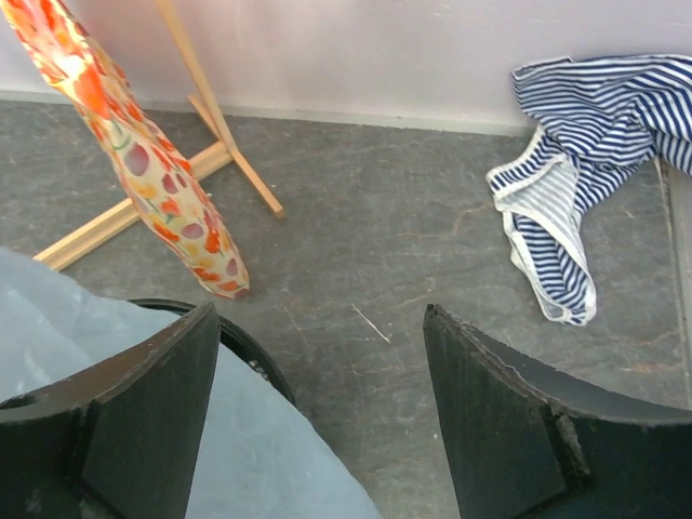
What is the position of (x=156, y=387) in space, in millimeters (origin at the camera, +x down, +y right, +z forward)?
(26, -38, 92)

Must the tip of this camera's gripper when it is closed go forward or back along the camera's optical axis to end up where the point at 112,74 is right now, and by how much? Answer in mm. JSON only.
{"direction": "forward", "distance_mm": 168}

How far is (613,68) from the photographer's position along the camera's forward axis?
23.13 inches

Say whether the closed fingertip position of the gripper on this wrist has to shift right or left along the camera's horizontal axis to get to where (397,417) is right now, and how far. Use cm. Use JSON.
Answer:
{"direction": "right", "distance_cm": 6.8}

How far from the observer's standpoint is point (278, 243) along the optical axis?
65.2 centimetres

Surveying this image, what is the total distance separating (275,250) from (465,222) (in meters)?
0.265

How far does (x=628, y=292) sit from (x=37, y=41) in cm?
66.0

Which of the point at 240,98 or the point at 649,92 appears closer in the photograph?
the point at 649,92

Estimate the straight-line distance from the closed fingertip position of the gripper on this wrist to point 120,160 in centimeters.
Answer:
25.0

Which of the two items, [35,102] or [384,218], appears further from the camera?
[35,102]

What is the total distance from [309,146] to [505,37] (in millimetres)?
302

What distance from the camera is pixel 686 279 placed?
60.4 cm

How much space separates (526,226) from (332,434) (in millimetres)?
359

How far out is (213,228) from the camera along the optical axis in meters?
0.466

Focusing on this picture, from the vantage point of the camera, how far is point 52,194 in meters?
0.708

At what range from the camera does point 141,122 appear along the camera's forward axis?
35.1cm

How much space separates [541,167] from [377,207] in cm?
22.6

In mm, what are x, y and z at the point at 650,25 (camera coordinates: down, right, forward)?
(-268, 347, 547)

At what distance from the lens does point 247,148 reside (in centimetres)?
72.0

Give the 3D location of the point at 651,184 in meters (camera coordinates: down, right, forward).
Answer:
(-0.103, 0.419, 0.657)

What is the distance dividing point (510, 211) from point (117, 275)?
552 mm

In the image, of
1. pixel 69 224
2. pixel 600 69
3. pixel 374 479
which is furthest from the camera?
pixel 69 224

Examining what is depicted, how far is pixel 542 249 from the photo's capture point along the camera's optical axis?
1.994 feet

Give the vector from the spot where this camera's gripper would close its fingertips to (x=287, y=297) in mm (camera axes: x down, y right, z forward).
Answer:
(34, -71, 471)

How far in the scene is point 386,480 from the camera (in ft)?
1.733

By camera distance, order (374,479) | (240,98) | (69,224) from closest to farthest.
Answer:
1. (374,479)
2. (69,224)
3. (240,98)

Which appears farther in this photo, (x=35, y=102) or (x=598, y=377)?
(x=35, y=102)
